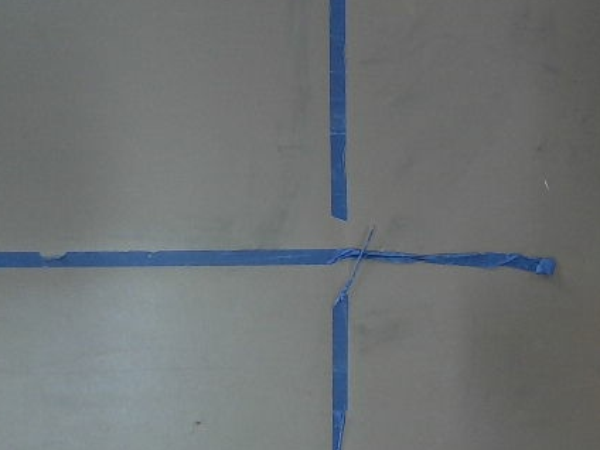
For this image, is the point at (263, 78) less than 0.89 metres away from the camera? yep
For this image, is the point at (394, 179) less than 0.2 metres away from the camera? nope
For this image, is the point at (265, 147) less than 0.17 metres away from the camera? nope
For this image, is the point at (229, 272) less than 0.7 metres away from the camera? yep
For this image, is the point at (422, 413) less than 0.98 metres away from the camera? yep
